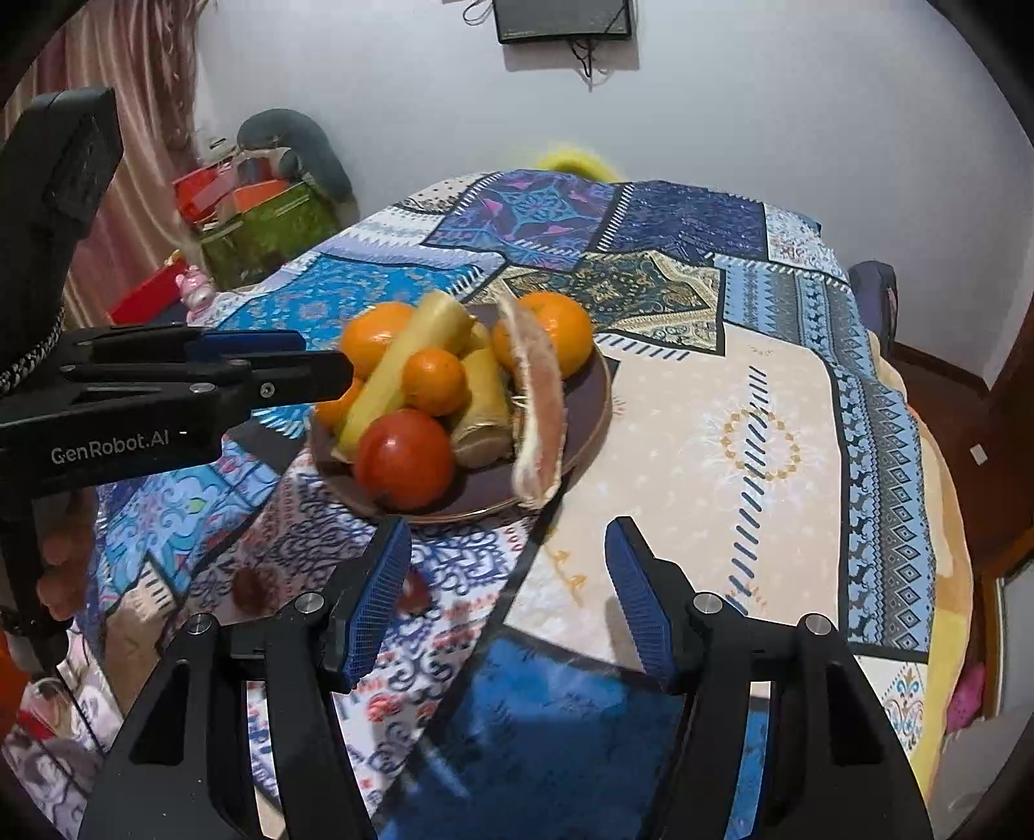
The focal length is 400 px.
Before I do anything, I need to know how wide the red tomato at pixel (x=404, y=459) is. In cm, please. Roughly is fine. 5 centimetres
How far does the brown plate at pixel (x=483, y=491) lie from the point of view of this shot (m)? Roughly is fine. 0.20 metres
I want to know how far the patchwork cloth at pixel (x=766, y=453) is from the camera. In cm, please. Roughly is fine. 20 centimetres
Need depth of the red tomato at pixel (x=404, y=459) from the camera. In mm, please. 175 millimetres
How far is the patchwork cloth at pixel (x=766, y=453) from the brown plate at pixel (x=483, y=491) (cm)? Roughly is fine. 17 centimetres
